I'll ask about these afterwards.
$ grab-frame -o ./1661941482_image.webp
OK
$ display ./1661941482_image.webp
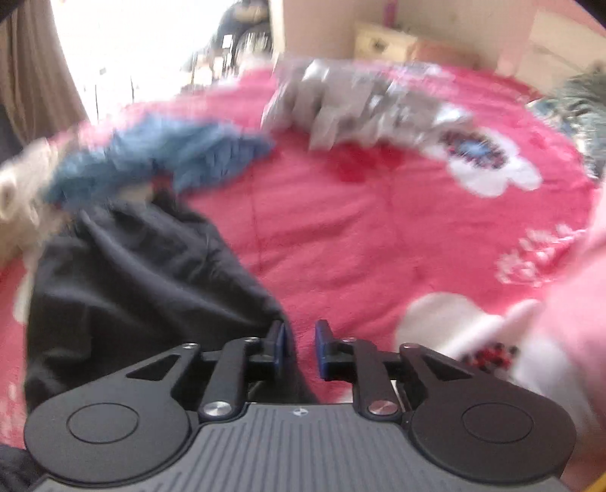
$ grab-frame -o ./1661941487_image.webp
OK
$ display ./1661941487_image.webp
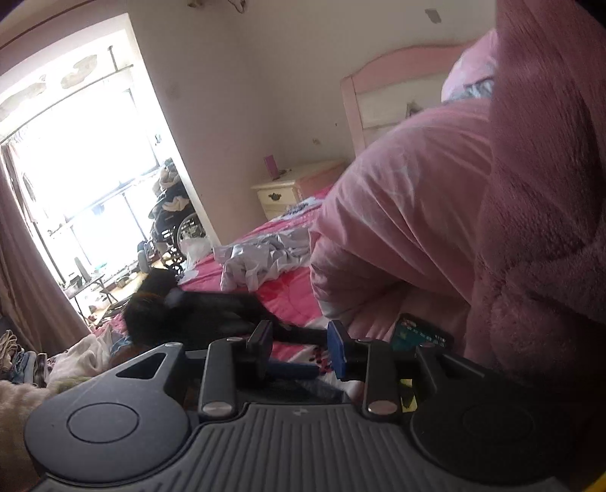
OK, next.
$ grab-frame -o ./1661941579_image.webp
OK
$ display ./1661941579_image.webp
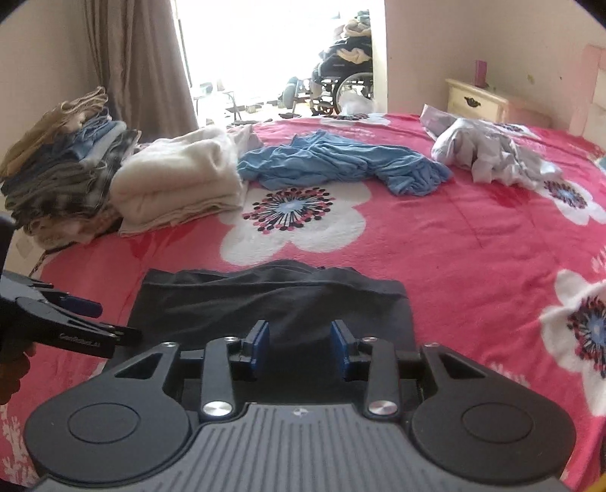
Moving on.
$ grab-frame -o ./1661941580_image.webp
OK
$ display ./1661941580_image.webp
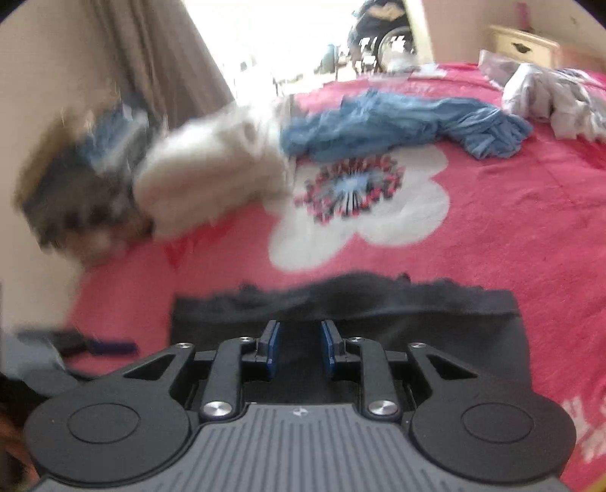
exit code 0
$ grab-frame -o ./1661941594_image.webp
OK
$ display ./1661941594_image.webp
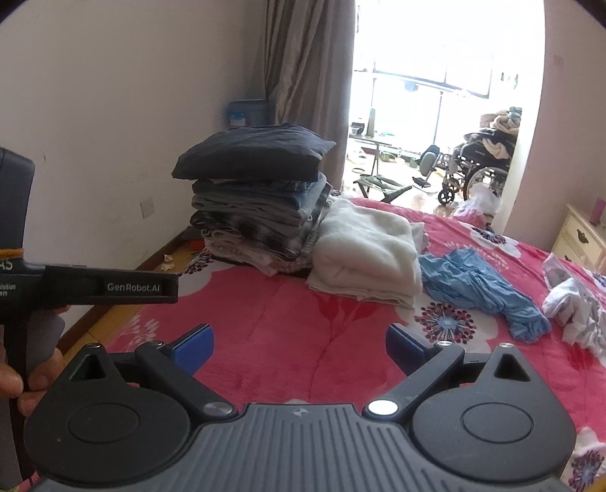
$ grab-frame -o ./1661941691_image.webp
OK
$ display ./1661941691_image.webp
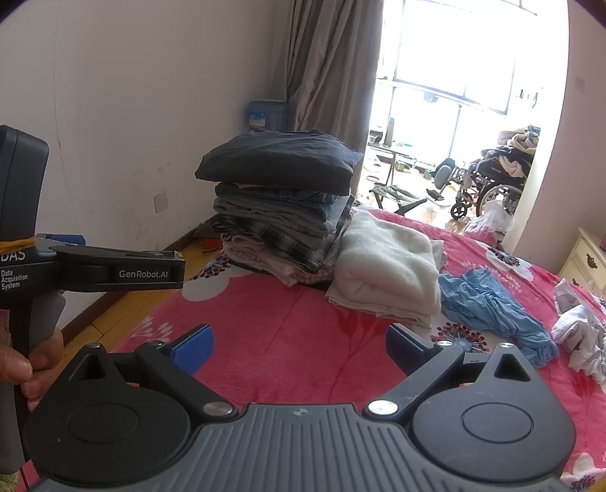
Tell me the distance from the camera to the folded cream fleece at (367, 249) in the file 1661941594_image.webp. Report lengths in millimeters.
491 mm.
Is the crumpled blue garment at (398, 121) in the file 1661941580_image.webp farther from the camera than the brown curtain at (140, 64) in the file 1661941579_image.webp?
No.
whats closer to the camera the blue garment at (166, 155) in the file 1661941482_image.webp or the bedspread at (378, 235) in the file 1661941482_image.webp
The bedspread.
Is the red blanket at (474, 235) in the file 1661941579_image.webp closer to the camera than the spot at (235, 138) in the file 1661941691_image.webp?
Yes.
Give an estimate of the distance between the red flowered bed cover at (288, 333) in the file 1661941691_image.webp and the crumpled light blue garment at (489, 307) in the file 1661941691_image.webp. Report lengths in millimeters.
562 mm.
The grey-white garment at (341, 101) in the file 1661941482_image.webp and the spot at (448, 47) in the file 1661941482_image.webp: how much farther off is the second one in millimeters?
440 mm.
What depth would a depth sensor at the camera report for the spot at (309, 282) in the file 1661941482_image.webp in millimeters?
227 mm.
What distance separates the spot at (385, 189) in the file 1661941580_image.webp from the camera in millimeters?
296 mm.
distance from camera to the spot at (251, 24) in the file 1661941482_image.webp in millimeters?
1301 mm.
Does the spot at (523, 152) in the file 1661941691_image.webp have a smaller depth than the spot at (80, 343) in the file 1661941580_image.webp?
No.
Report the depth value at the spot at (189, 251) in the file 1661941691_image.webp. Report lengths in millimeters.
1782 mm.
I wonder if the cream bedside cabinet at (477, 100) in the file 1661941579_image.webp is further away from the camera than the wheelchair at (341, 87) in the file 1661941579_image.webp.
No.
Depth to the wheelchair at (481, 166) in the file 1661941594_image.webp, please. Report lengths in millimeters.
1804 mm.
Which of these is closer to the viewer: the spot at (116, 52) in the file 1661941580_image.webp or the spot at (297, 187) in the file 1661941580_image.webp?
The spot at (297, 187) in the file 1661941580_image.webp.
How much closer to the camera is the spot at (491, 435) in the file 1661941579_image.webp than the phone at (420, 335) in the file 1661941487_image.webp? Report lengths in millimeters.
230 mm.
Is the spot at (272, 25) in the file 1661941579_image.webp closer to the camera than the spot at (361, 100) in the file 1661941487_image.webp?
No.
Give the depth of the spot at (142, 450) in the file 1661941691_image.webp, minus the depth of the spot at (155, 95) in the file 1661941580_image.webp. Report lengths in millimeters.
-1142 mm.
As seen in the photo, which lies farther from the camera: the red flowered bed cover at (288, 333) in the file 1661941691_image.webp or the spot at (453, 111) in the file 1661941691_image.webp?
The spot at (453, 111) in the file 1661941691_image.webp.
